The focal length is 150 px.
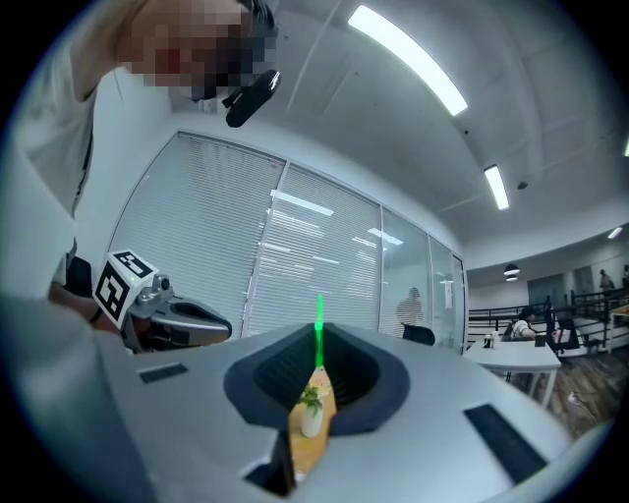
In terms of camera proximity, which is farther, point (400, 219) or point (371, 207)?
point (400, 219)

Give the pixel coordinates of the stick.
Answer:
[318,333]

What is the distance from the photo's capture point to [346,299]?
1129mm

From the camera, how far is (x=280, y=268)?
3.189ft

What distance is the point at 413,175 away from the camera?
2222 millimetres

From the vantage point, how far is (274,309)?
2.932ft

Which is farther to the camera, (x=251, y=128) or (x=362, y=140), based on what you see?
(x=362, y=140)

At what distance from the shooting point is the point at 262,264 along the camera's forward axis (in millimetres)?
929

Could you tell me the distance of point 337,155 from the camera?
1486mm

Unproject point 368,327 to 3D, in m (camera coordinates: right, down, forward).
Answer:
(0.448, 0.680, 1.158)

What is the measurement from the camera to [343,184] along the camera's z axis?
136.9 centimetres

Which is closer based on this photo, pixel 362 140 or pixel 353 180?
pixel 353 180

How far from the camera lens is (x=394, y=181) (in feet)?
6.12

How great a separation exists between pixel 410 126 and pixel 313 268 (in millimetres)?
2366

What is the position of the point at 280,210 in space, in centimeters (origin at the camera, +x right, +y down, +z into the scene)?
(-26.4, -28.5, 106.2)

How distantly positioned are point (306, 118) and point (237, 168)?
116.9 cm

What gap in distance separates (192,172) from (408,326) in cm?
206.8

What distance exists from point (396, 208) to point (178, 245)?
2.18 meters
